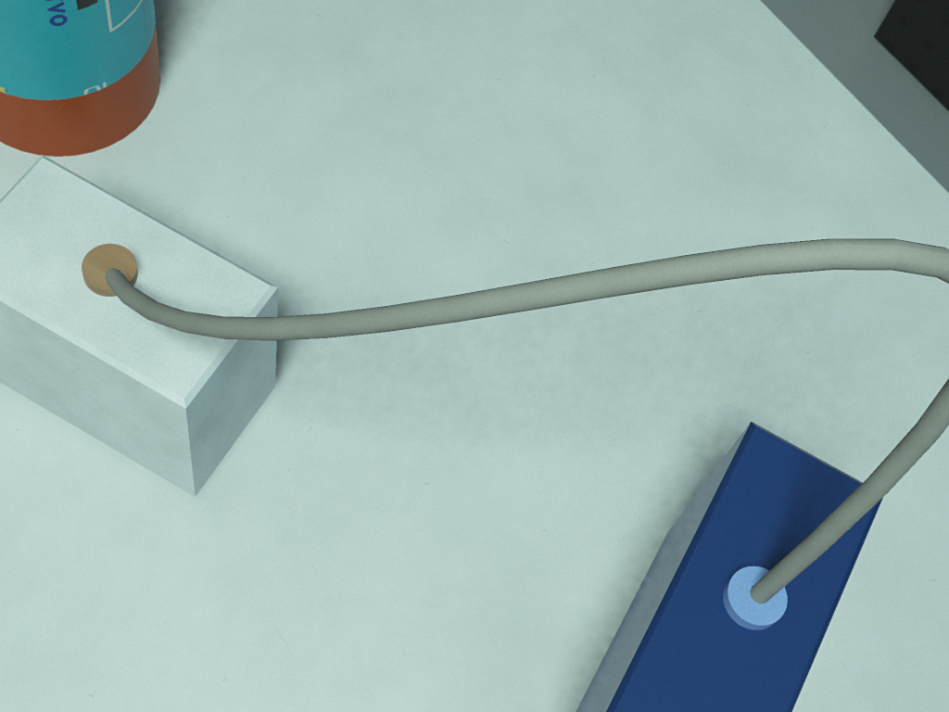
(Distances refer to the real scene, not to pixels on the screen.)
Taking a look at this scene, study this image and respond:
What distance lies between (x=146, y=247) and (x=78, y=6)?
0.109 meters

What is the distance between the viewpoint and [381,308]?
1.124 ft

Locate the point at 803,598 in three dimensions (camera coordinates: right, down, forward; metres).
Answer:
(0.105, 0.077, 0.434)

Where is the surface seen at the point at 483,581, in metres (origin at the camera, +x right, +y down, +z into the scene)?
(0.003, 0.089, 0.539)

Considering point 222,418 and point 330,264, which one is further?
point 330,264

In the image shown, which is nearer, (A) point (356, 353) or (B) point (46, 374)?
(B) point (46, 374)

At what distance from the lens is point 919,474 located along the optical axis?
23.20 inches

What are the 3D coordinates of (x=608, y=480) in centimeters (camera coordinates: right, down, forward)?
(5.6, 5.2, 56.7)

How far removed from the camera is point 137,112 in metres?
0.608

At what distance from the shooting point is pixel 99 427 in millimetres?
529

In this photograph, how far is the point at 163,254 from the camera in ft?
1.608

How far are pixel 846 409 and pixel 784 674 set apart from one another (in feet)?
0.673

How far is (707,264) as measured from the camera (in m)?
0.290

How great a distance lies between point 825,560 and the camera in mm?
441

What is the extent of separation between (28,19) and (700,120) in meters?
0.315

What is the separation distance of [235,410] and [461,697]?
14.0cm

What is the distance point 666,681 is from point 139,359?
20.7 centimetres

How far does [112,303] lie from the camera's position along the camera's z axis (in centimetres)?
47.8

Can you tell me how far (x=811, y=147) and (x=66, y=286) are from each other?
36.9 cm

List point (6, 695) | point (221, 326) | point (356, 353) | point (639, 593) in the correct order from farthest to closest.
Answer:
point (356, 353) → point (639, 593) → point (6, 695) → point (221, 326)

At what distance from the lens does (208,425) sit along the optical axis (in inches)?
19.76

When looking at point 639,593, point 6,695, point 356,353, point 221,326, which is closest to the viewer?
point 221,326
